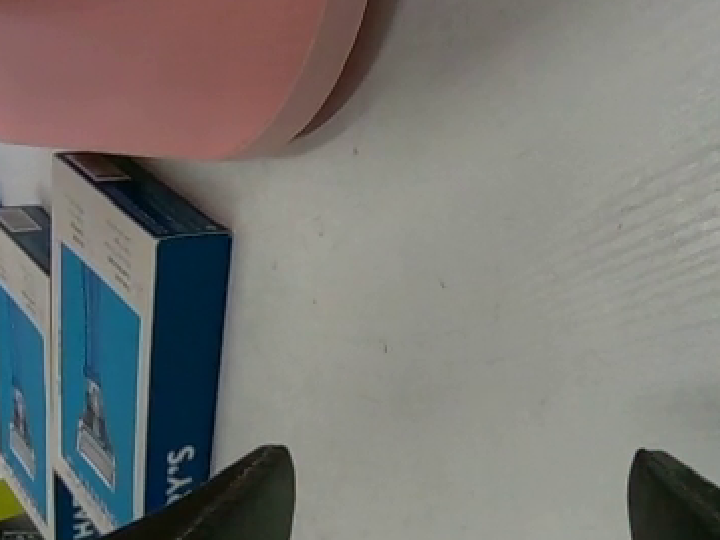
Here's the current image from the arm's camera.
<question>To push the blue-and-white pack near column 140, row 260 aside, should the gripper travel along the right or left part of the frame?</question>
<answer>left</answer>
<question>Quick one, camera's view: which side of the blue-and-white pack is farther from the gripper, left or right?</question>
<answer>left</answer>
